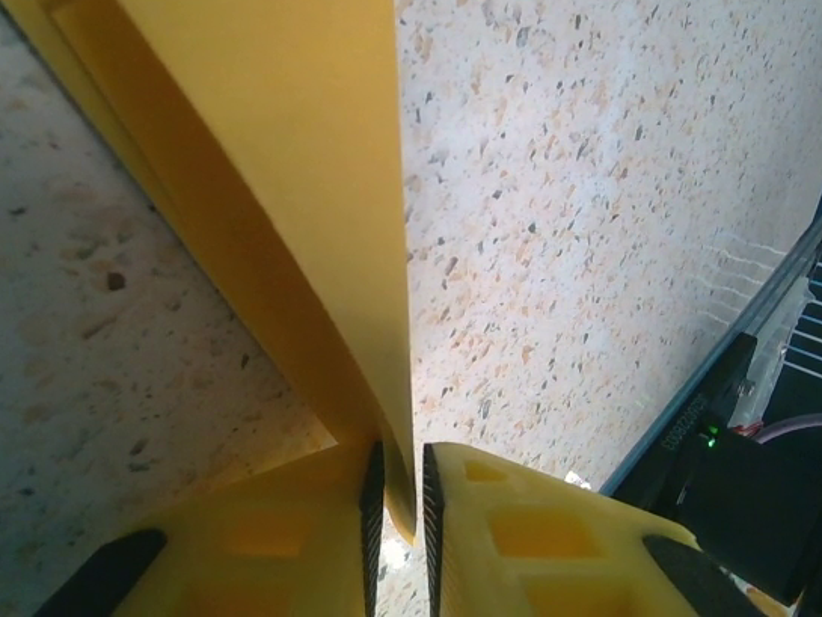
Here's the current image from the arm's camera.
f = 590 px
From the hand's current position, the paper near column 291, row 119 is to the left.
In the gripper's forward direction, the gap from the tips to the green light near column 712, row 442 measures 14.7 cm.
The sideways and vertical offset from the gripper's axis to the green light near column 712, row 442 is 15.2 cm to the right and 13.9 cm down.
